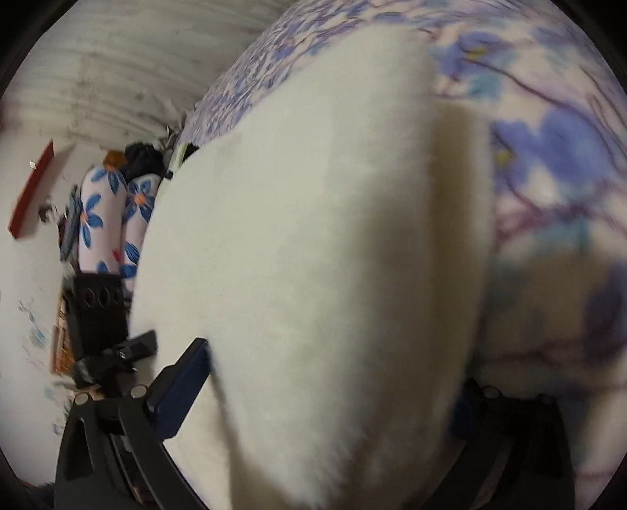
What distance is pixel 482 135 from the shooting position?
0.240 ft

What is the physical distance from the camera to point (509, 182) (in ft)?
0.209

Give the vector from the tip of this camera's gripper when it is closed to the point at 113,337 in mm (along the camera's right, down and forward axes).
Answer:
(-231, 40, 65)

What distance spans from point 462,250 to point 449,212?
0.047ft

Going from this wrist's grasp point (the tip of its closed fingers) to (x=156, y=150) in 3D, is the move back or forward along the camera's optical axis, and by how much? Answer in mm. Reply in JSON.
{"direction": "forward", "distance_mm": 872}

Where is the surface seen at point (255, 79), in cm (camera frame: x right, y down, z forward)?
(-10.9, -35.3, 33.0)

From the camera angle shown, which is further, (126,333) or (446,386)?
(126,333)

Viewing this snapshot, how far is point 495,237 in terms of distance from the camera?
0.066 m

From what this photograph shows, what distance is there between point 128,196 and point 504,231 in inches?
49.69

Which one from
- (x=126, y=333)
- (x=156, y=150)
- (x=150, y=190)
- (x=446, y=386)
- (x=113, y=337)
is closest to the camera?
(x=446, y=386)

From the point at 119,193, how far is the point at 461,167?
47.23 inches

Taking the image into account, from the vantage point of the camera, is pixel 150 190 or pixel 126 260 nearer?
pixel 126 260

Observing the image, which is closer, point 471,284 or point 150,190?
point 471,284

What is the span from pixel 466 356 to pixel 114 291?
1.103 feet

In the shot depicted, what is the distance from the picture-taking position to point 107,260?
693 mm

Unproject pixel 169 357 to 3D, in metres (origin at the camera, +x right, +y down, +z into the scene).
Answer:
(-0.098, 0.059, 0.132)

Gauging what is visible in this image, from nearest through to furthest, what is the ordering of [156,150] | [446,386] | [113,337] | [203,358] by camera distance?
[446,386] < [203,358] < [113,337] < [156,150]

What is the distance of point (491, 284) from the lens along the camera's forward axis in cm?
6.6

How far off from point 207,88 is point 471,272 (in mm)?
1560

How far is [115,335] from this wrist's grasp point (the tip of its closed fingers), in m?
0.246

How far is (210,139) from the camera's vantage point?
0.417 m

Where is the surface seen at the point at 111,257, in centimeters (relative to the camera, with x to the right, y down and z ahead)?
(-82.6, -5.2, 71.7)

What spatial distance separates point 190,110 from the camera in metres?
1.075

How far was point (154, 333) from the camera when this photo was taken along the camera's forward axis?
0.150 m

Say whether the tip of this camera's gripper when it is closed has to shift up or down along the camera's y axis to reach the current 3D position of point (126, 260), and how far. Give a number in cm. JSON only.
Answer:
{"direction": "up", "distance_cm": 7.7}

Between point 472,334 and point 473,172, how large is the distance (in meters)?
0.061

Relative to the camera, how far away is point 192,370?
0.089 meters
